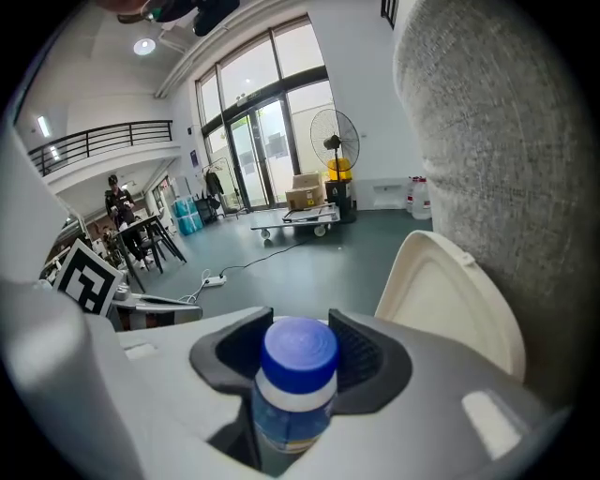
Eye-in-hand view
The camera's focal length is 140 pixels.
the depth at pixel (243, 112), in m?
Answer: From where the picture was taken, pixel (243, 112) is about 2.545 m away.
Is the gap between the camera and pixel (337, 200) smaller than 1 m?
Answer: No.
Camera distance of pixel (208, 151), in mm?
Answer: The distance from the camera to pixel (208, 151) is 3295 mm.
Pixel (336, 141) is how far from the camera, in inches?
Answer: Relative to the camera, pixel (336, 141) sits at a depth of 60.6 in.
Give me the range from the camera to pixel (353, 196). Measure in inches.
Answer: The camera sees pixel (353, 196) at a depth of 92.0 in.
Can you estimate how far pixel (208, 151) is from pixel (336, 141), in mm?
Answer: Going straight from pixel (336, 141) to pixel (208, 151) covers 3786 mm.
